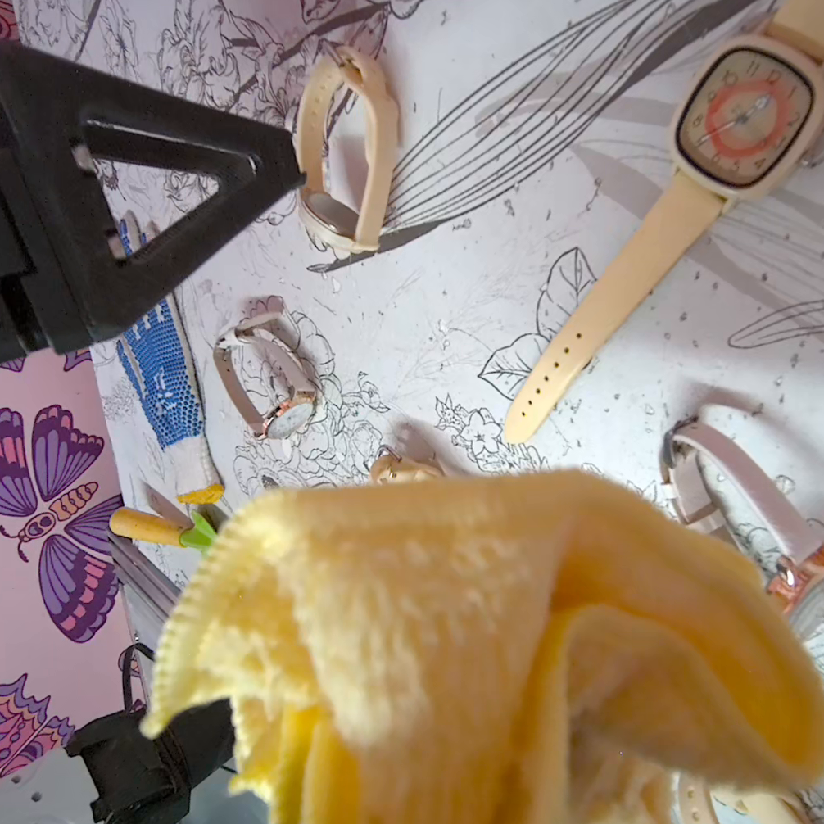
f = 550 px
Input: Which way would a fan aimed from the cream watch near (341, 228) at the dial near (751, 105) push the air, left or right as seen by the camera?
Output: Right
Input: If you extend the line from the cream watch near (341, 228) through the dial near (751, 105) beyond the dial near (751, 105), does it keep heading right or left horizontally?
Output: Right
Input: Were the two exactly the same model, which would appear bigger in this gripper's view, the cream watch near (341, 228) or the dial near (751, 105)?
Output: The dial
